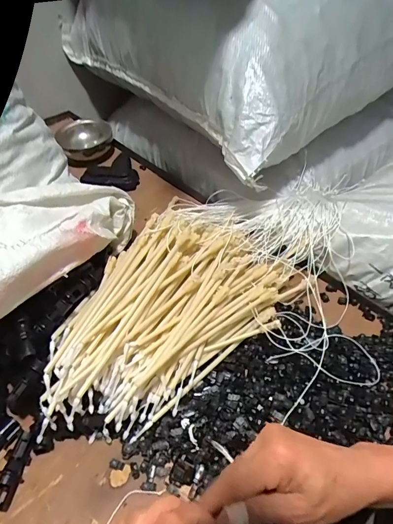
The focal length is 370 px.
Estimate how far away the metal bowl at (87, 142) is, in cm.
74.0
